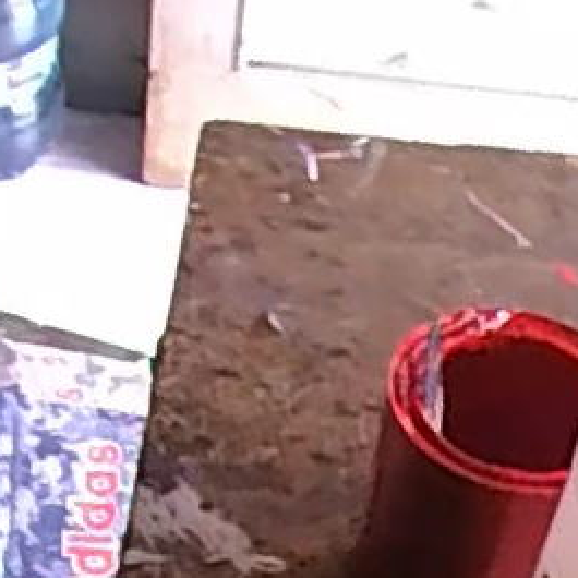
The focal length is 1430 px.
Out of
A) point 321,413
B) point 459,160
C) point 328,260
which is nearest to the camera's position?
point 321,413

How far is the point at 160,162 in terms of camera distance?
6.410 feet

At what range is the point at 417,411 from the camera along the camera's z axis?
1.939 feet

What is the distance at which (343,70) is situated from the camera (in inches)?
73.66

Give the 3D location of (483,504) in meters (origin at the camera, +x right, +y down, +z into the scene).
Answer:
(0.086, 0.096, 0.632)

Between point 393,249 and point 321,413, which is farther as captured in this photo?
point 393,249

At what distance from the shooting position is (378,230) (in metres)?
0.914

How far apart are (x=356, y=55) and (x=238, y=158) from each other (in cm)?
93.4

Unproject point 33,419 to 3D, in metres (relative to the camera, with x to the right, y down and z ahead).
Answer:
(-0.286, 0.146, 1.583)

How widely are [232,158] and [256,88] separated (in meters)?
0.945

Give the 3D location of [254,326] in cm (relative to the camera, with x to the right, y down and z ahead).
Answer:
(-2.1, 2.2, 83.5)

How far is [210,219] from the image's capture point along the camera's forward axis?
35.08 inches

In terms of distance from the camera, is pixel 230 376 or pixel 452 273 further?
pixel 452 273

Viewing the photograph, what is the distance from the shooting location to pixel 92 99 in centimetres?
206.4

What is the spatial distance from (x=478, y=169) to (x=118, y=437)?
28.45 inches

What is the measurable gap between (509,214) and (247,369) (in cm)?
25.5

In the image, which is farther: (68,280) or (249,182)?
(68,280)

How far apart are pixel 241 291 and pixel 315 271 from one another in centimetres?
5.0

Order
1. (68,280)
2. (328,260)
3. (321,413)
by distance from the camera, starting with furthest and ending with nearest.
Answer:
(68,280) → (328,260) → (321,413)

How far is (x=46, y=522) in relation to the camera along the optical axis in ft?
4.860

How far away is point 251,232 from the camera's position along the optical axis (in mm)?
900

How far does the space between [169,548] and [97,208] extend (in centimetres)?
125.0

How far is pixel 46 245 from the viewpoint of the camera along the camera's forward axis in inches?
74.98
